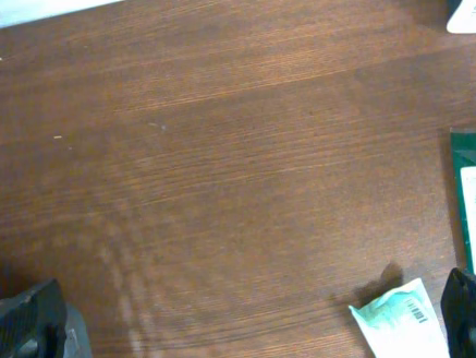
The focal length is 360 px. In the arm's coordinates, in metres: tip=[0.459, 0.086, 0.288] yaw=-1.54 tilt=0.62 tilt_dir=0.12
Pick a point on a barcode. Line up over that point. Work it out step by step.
Barcode: at (414, 309)
Spot straight below the gripper: (260, 247)
Gap right in the picture ≈ 0.151 m
Gap up in the picture ≈ -0.058 m
Picture right, in the arm's axes = (cos(yaw), sin(yaw)) = (cos(-1.54), sin(-1.54)) = (0.031, -1.000)
Picture up, in the arm's axes = (-sin(yaw), cos(yaw)) = (1.000, 0.031)
Move = gap right · picture right + gap up · picture up = 0.151 · (0.031, -1.000) + (-0.058) · (1.000, 0.031) = (-0.053, -0.153) m
Target = tip + move = (0.459, 0.086) + (-0.053, -0.153) = (0.406, -0.067) m
Length of the move = √((-0.053)² + (-0.153)²) = 0.162 m
Lined up before moving (within 0.02 m)? 0.162 ≥ 0.02, so no
